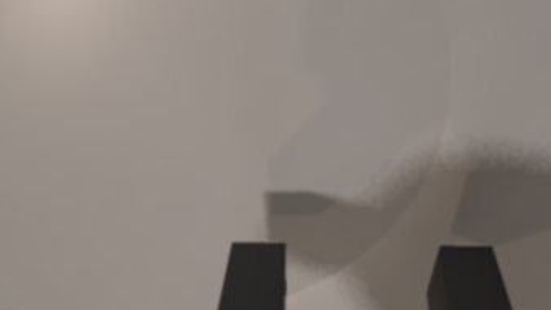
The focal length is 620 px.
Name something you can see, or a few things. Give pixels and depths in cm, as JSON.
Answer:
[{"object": "plate", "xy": [277, 92], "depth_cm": 10.0}]

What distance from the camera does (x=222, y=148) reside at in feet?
0.363

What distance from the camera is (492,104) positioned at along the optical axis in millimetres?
97

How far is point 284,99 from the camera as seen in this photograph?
10.1 centimetres

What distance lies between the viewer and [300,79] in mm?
98
